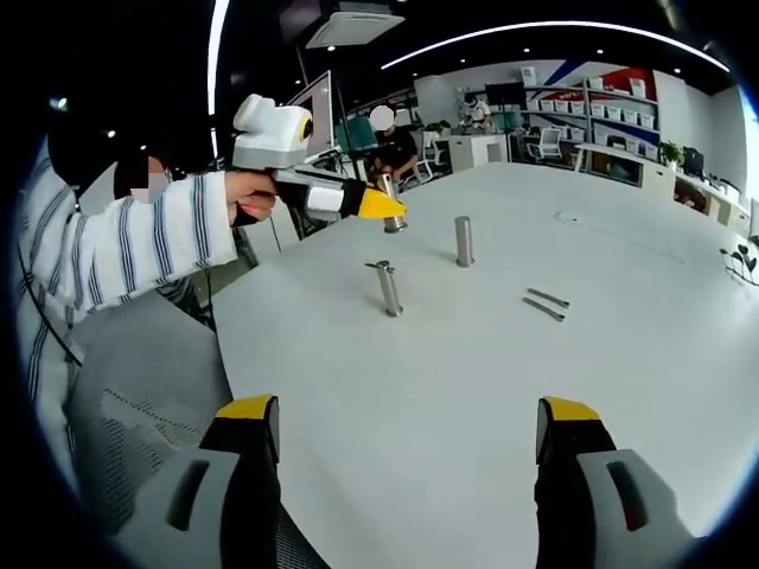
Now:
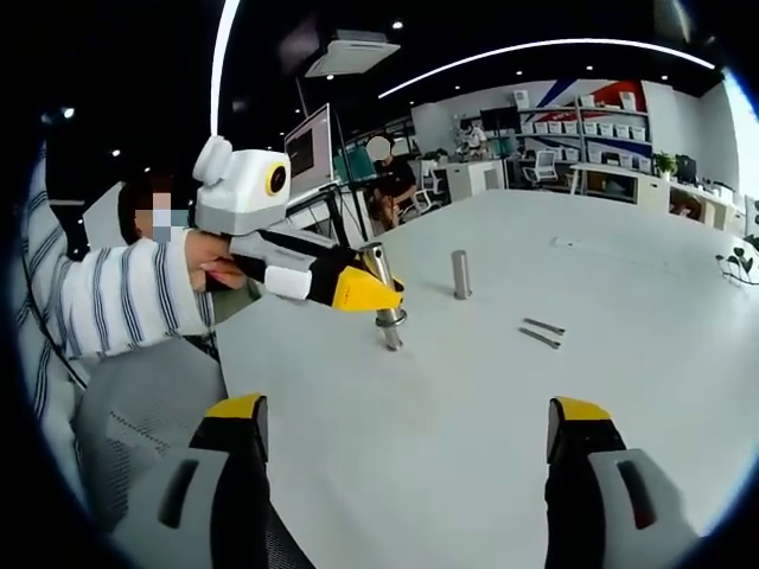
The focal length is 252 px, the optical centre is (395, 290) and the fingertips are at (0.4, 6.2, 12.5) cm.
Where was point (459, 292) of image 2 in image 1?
[461, 259]
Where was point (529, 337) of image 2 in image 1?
[533, 308]
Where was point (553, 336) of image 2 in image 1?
[557, 308]
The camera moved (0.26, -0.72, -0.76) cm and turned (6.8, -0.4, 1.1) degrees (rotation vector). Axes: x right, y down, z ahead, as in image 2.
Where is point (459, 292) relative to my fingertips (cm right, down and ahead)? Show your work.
Match in image 1: (461, 259)
Lens distortion: small
With the camera's turn undone = (461, 259) rotated by (-6.8, 0.4, -1.1) degrees = (462, 288)
Parallax in y = 288 - 292 = -4 px, too small to triangulate
Depth ~ 33.2 cm
Right of the camera ~ 8.6 cm
Down from the camera ~ 0.2 cm
Offset = (right, down, depth) - fingertips = (8.6, 0.2, 33.2) - (0.4, 6.2, 12.5) = (8.2, -6.0, 20.7) cm
Is that point where the fingertips would close? no
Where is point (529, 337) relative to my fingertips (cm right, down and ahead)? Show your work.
Match in image 1: (533, 308)
Lens distortion: too large to triangulate
Depth ~ 24.1 cm
Right of the camera ~ 14.4 cm
Down from the camera ~ 5.0 cm
Offset = (right, down, depth) - fingertips = (14.4, 5.0, 24.1) - (0.4, 6.2, 12.5) = (14.0, -1.2, 11.6) cm
Is that point where the fingertips would close? no
